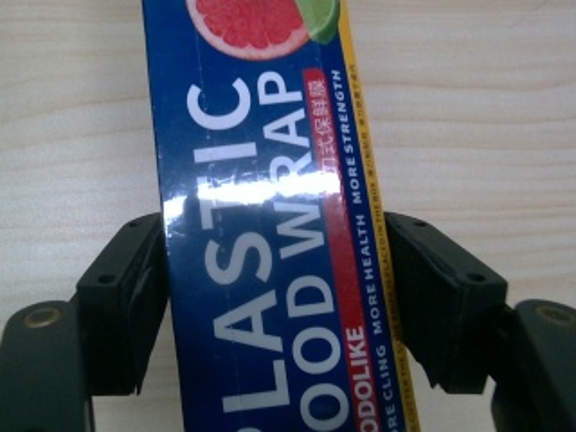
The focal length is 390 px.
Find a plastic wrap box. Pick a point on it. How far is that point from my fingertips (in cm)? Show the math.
Where the fingertips would meet: at (269, 242), depth ~ 11.4 cm
Plastic wrap box: at (260, 225), depth ~ 7.6 cm
Ahead = object depth - fingertip depth = 7.6 - 11.4 = -3.8 cm
Right of the fingertips ~ -0.5 cm
Down from the fingertips ~ -0.6 cm
Distance = sqrt(ahead**2 + right**2 + down**2) = sqrt((-3.8)**2 + (-0.5)**2 + (-0.6)**2) = 3.9 cm
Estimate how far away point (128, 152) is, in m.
0.138
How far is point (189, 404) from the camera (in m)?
0.071
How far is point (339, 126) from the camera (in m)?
0.080
